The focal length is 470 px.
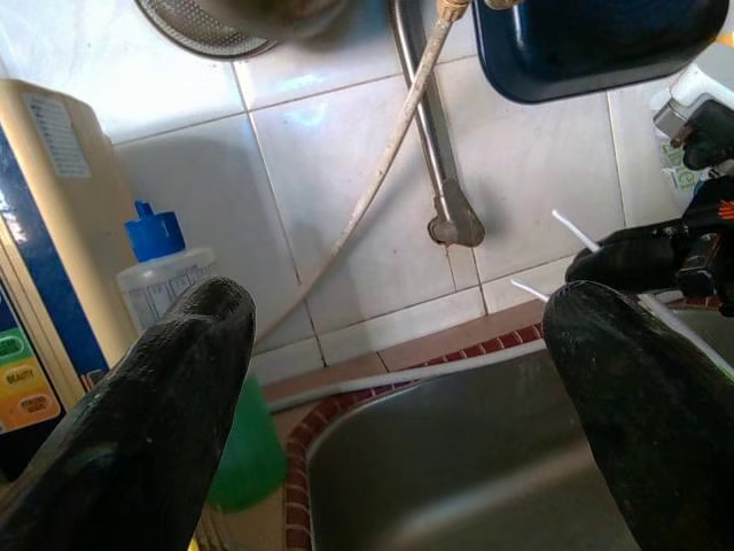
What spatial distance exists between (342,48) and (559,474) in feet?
1.584

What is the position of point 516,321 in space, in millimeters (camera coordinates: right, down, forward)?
(158, 52, 497)

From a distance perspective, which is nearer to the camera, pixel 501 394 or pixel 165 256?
pixel 165 256

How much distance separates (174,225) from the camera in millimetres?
294

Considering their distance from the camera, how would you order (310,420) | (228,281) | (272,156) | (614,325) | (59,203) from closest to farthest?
(614,325)
(228,281)
(59,203)
(310,420)
(272,156)

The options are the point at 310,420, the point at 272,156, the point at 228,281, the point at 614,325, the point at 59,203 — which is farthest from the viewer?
the point at 272,156

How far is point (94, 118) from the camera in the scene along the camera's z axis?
0.345 meters

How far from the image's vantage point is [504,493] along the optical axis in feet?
1.494

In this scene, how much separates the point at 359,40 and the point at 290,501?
0.422 metres

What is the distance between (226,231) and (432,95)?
0.837ft

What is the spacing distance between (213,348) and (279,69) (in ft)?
1.446

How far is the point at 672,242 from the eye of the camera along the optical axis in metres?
0.229

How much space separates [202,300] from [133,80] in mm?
440

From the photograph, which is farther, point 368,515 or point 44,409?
point 368,515

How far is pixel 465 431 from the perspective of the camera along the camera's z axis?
17.61 inches

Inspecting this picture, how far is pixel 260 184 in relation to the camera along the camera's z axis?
0.466 metres

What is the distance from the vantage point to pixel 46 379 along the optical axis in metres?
0.278

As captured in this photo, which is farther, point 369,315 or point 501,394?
point 369,315

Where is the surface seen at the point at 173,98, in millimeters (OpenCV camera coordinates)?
(-189, -169, 442)

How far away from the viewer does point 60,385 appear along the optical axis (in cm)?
28.0

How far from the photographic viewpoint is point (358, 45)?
46.6 cm

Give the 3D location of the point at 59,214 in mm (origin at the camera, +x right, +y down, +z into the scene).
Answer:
(-180, -34, 265)

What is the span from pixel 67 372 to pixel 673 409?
0.316m
